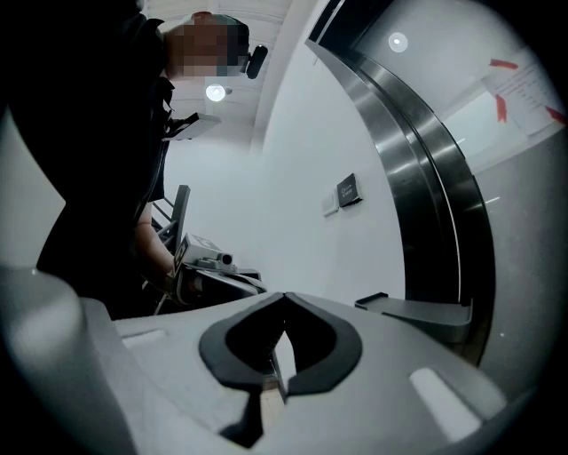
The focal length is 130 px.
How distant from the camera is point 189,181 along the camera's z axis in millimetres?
2268

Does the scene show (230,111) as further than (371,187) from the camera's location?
Yes

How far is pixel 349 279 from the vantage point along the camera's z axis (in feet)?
1.21

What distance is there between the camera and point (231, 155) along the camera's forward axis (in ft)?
8.46

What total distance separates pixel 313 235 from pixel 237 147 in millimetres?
2962

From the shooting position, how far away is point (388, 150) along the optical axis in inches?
8.87

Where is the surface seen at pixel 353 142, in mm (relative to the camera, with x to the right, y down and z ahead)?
(232, -284, 381)

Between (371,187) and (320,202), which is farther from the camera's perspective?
(320,202)

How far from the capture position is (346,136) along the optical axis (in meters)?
0.41

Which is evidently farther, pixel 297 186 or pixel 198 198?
pixel 198 198

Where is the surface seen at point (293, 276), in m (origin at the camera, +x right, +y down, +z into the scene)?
(0.047, 0.284, 0.734)

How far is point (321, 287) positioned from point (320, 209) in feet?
1.04

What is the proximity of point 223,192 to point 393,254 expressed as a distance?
2.76 meters

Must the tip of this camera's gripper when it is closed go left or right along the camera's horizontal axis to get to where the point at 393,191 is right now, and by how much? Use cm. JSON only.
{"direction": "right", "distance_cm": 22.6}

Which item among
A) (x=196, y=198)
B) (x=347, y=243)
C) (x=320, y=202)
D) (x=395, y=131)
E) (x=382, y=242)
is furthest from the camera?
(x=196, y=198)

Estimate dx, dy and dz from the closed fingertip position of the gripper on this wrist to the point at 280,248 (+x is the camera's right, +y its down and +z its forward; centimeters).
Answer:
(-2.4, 10.6, 86.5)

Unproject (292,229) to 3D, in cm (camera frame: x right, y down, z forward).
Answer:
(4.5, 1.8, 81.0)

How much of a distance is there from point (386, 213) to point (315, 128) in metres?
0.62

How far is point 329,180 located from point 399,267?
1.294ft

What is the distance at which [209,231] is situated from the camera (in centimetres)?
233.5

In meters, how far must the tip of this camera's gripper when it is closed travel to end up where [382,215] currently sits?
0.32

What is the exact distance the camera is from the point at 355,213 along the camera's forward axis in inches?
14.83

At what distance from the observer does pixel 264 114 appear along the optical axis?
2.41m

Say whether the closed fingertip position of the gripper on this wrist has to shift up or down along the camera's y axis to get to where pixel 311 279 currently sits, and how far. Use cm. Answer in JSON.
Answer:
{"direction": "down", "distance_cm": 18.1}

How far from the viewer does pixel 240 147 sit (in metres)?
2.65

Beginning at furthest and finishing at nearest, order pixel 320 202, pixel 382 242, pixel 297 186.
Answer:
pixel 297 186 > pixel 320 202 > pixel 382 242

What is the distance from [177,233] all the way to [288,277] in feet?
4.39
